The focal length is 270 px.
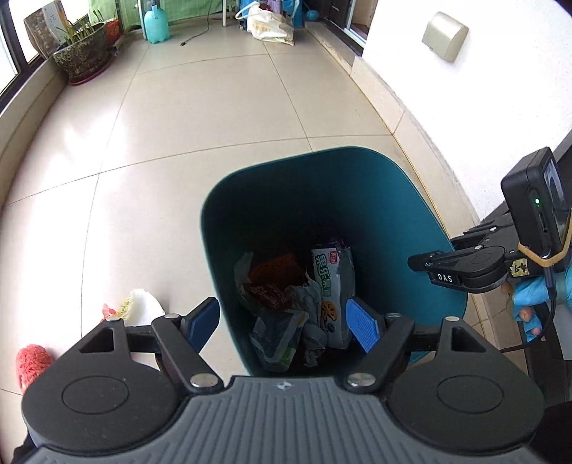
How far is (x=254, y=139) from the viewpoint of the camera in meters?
0.668

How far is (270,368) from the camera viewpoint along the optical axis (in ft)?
1.052

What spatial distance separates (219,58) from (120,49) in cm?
72.9

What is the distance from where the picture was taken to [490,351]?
0.061 meters

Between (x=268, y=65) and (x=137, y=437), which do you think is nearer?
(x=137, y=437)

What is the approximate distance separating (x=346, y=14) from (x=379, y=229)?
1294 millimetres

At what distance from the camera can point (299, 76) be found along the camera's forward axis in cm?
85.0

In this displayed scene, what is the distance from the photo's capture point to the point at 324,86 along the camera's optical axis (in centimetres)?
82.4

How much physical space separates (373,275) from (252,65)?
0.908 m

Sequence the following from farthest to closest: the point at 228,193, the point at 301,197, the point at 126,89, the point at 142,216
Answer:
the point at 126,89 > the point at 142,216 > the point at 301,197 > the point at 228,193

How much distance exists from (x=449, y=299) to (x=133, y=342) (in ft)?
0.850

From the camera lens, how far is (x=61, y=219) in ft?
1.701

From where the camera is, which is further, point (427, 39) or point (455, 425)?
point (427, 39)

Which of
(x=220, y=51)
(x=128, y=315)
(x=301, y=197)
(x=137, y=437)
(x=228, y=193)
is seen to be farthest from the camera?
(x=220, y=51)

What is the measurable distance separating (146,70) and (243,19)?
56.6 centimetres

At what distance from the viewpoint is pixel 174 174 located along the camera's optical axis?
1.968 feet

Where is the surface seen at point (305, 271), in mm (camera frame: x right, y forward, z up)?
(34, 433, -54)

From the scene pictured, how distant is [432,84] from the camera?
519 millimetres

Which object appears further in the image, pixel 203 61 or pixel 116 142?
pixel 203 61

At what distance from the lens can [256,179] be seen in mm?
265

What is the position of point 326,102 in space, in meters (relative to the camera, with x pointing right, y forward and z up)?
(0.137, 0.778, 0.441)

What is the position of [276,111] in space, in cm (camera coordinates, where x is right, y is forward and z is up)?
(-2.4, 73.3, 38.0)

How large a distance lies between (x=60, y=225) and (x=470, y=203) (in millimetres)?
1005
